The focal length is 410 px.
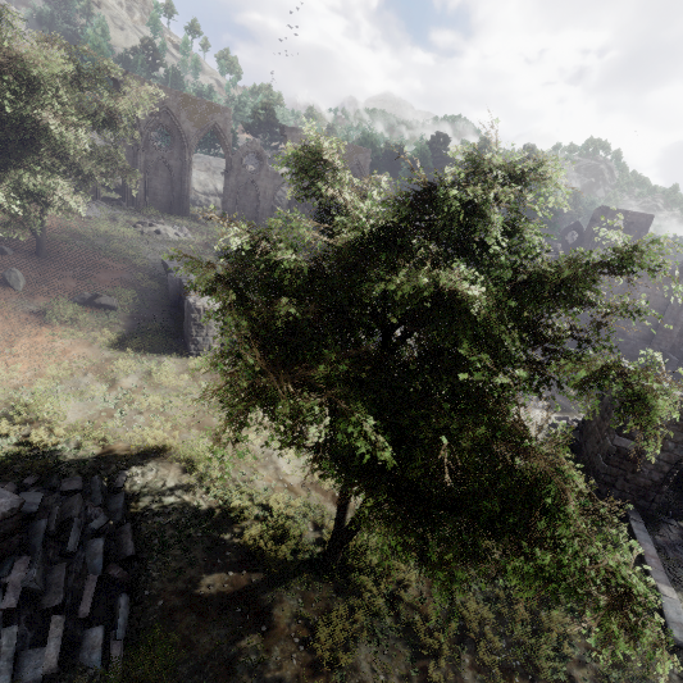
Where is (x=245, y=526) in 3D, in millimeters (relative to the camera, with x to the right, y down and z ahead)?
(-2475, 4782, 10344)

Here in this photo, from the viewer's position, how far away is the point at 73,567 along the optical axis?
8.23m

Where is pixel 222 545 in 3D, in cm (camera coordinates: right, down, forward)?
(-294, 506, 990)

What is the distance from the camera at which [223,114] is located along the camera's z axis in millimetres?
37752

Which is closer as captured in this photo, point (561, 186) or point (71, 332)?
point (561, 186)

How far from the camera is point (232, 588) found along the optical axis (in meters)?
8.93

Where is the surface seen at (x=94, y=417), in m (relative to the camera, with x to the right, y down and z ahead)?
(-7.86, 2.45, 13.06)

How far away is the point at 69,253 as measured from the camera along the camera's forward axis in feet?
76.2

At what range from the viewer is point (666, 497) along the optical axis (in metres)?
17.6

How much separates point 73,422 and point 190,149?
31.5 metres

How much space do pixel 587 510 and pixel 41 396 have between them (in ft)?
48.1

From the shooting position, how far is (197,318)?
17.3 metres

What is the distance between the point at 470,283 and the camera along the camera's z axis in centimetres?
618

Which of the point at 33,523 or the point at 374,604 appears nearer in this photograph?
the point at 33,523

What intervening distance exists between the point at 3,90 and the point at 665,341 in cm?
3938

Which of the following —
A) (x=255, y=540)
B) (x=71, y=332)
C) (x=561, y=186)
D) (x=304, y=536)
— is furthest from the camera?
(x=71, y=332)

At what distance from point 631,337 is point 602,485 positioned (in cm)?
2138

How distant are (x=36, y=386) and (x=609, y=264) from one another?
15852 millimetres

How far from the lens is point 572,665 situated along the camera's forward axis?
922 cm

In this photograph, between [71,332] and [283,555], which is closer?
[283,555]

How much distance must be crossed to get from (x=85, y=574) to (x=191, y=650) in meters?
2.69

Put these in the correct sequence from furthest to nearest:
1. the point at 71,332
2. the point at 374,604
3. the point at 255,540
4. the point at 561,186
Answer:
the point at 71,332 → the point at 255,540 → the point at 374,604 → the point at 561,186

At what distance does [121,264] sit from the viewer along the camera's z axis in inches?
947
